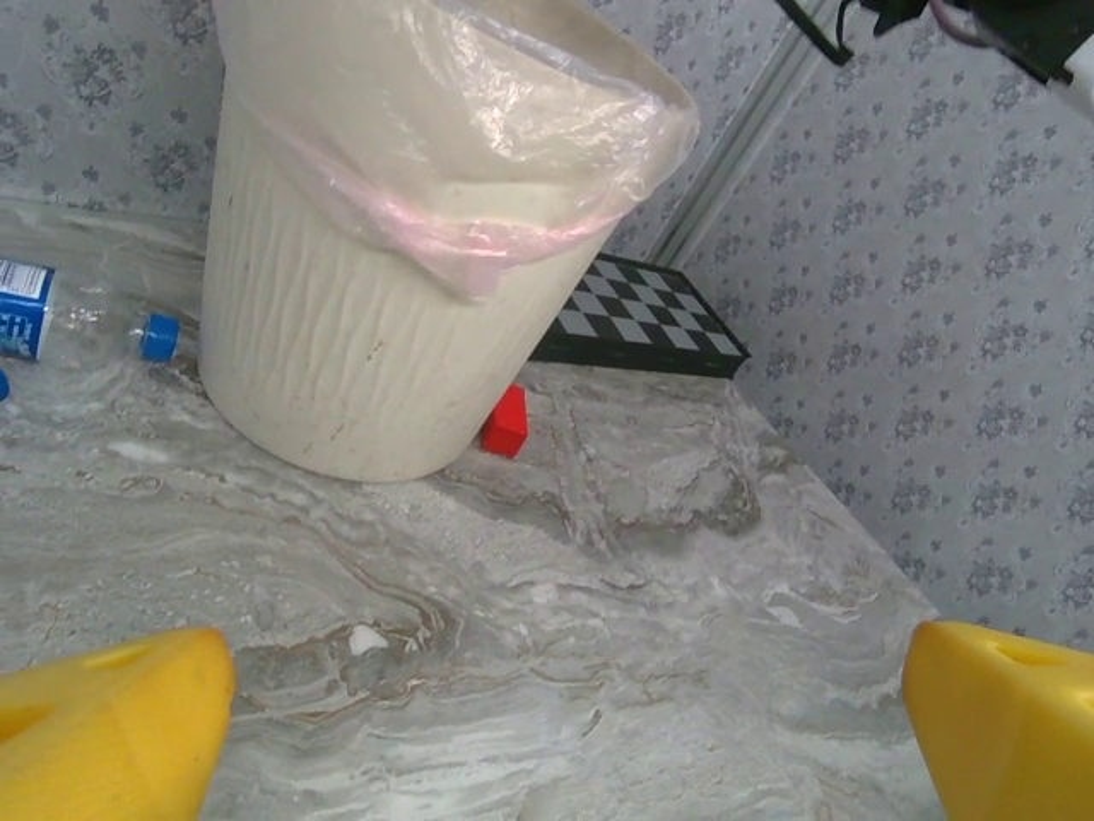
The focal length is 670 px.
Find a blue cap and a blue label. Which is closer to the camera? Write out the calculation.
Blue cap: pixel (161, 329), depth: about 43.4 cm
Blue label: pixel (24, 283), depth: about 38.4 cm
Comparison: 38.4 < 43.4
Answer: blue label
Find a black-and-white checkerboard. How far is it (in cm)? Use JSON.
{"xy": [636, 315], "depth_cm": 77.6}
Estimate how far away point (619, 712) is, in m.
0.43
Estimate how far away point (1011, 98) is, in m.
0.69
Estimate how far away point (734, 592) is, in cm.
56.4
